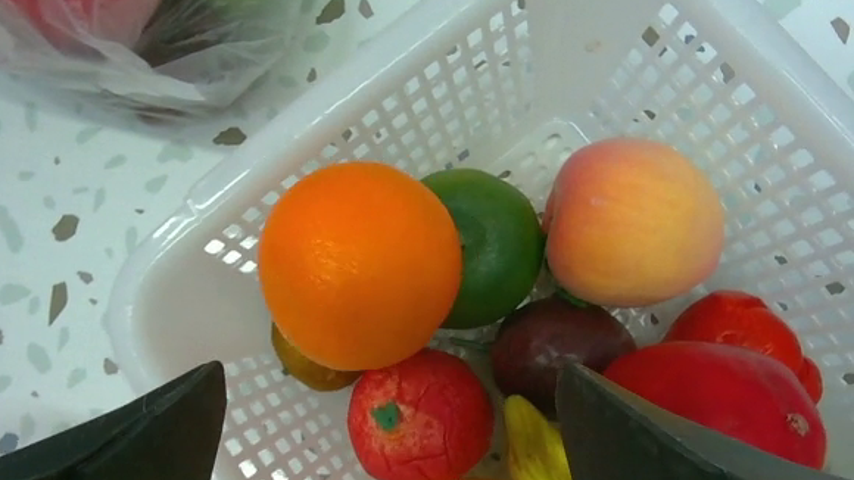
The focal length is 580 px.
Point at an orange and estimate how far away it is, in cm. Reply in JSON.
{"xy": [358, 246], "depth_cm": 18.9}
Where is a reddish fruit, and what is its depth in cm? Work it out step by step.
Location: (420, 417)
Edge pixels: (355, 448), (488, 396)
Size in pixels = sqrt((488 - 355)**2 + (448 - 396)**2) = 143 px
Actual size ~ 6.3 cm
Distance from the camera = focal length * actual size / size in pixels = 580 * 6.3 / 143 = 25.6 cm
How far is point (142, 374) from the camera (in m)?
0.222
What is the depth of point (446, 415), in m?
0.240
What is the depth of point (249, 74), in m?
0.275
